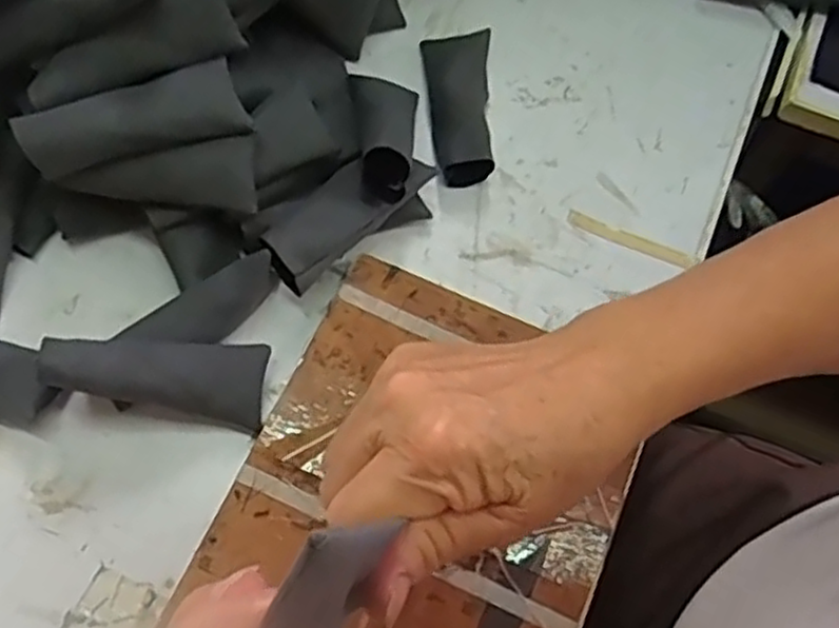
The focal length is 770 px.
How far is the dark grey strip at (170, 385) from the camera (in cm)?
37.9
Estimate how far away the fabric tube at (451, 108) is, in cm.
46.2
